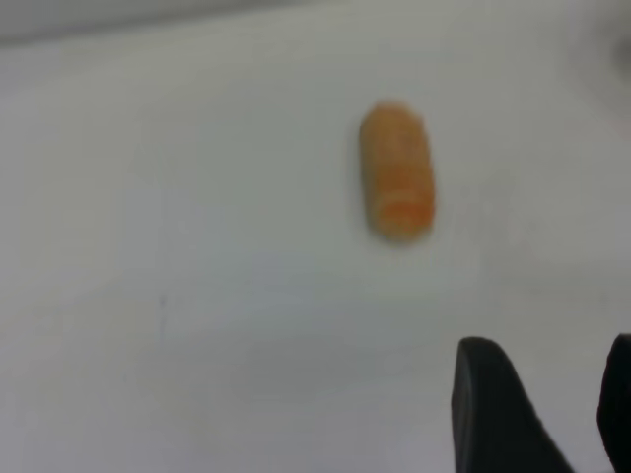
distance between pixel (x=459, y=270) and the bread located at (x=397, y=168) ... 10.3 cm
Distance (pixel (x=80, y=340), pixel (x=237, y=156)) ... 22.6 cm
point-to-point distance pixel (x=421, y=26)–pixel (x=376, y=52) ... 7.1 cm
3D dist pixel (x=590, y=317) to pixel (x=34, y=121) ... 56.1 cm
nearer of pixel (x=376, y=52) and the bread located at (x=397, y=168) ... the bread located at (x=397, y=168)
